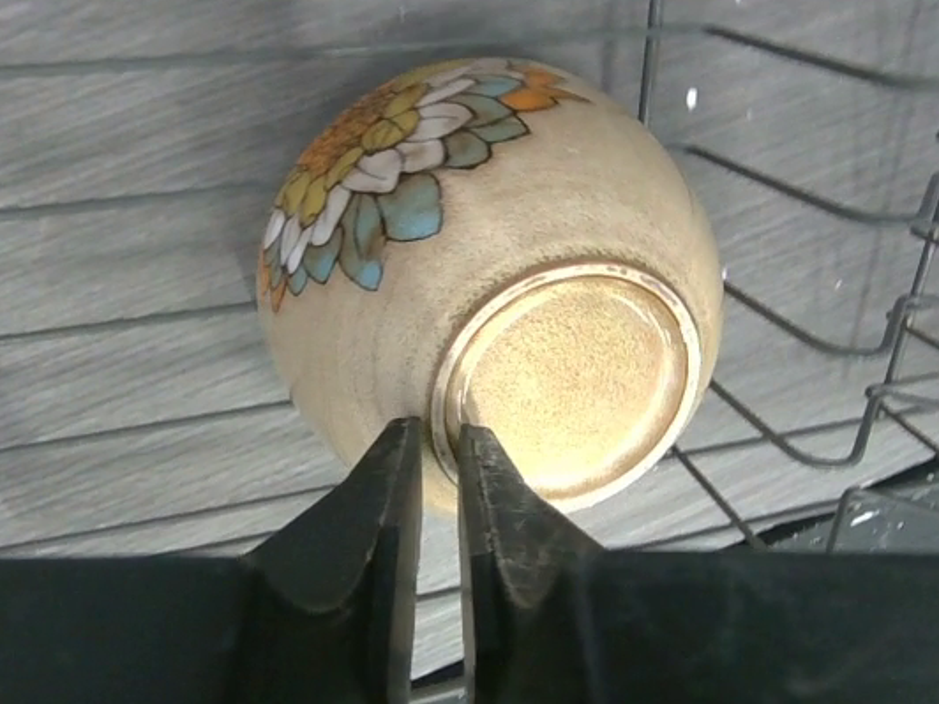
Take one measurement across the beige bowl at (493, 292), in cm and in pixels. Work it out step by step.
Real size ≈ 10.2 cm
Opposite edges: (286, 183), (702, 390)
Size in the image = √((702 - 286)² + (390 - 183)²) = 465 px
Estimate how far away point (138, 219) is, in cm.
19.7
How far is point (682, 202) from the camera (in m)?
0.158
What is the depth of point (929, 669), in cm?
3.1
